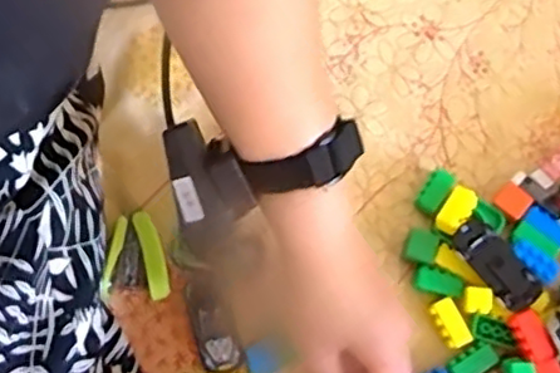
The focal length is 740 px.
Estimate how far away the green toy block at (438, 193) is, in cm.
54.2
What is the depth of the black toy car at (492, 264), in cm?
50.8
